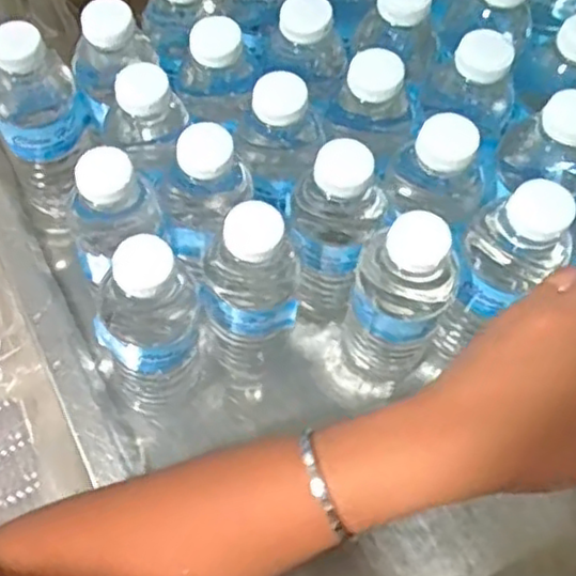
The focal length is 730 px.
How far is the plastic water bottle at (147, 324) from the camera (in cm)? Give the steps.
Opposite edges: (147, 234), (147, 414)
Real span ≈ 10.9 cm
Apparent span = 414 − 234 = 180 px
Depth = focal length × real span / apparent span = 730 × 10.9 / 180 = 44.2 cm
